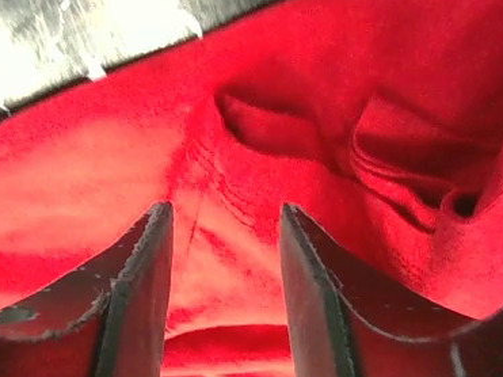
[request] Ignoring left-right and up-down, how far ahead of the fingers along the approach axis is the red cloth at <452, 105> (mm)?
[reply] 38 millimeters.
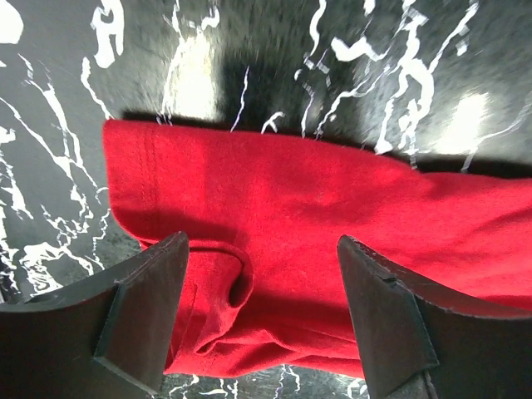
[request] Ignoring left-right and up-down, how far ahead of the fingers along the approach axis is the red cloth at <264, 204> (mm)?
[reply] 30 millimeters.
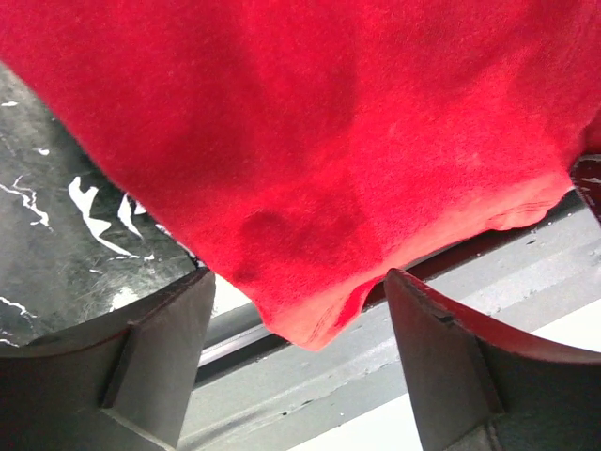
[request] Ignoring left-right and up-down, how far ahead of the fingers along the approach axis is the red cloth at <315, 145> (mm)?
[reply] 21 millimeters.
